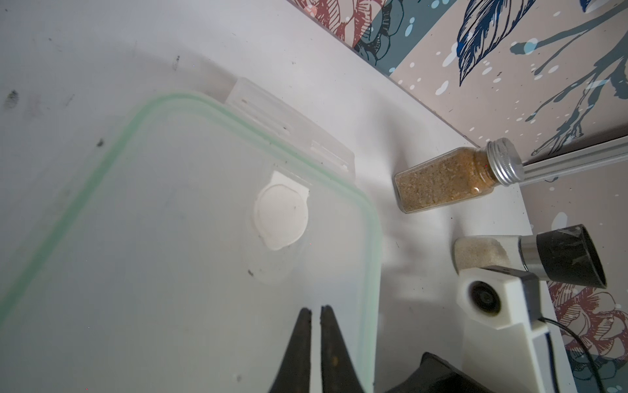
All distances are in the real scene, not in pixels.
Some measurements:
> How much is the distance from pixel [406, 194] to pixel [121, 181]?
26.9 centimeters
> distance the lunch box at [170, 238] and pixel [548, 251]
36.9 centimeters
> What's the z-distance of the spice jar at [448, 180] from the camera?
23.2 centimeters
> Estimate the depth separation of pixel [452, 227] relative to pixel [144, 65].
18.7 centimeters
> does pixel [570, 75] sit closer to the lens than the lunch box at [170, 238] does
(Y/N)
N
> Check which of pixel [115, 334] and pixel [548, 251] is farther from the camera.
pixel [548, 251]
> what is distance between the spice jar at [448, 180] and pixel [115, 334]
28.4 centimeters
